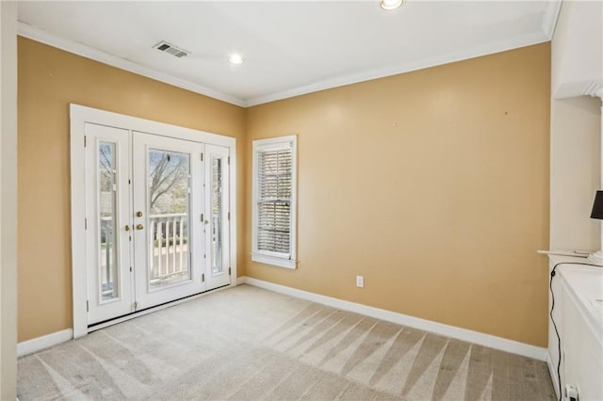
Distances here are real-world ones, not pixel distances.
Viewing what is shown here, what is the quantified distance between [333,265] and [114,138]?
2.76 metres

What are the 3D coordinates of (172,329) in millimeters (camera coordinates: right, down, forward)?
(-1276, 1286, 3076)

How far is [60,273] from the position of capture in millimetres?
2818

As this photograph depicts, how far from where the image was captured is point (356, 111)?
11.7 feet

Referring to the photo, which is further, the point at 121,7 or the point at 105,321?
the point at 105,321

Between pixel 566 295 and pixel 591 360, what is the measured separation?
680 millimetres

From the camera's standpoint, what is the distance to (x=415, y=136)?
3160 millimetres

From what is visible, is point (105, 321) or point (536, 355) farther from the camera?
point (105, 321)

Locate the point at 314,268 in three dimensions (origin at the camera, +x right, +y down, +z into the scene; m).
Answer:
(0.16, 0.87, 3.93)

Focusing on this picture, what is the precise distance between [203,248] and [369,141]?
2483mm

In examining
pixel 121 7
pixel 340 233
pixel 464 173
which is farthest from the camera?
pixel 340 233

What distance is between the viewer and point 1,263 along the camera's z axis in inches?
63.2

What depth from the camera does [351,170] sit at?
3.60m

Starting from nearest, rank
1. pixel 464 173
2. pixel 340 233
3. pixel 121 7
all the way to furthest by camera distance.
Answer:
pixel 121 7 → pixel 464 173 → pixel 340 233

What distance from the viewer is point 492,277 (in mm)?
2773

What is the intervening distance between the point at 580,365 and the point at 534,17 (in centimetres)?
237

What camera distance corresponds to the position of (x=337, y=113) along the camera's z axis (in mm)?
3703

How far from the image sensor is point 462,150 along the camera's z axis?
2.90 meters

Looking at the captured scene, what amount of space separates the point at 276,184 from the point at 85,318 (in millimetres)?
2576

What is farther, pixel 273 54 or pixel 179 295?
pixel 179 295

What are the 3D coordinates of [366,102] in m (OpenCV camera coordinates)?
(0.73, -1.11, 3.49)

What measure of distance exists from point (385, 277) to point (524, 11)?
2.58 metres

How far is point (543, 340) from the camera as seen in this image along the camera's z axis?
257 cm
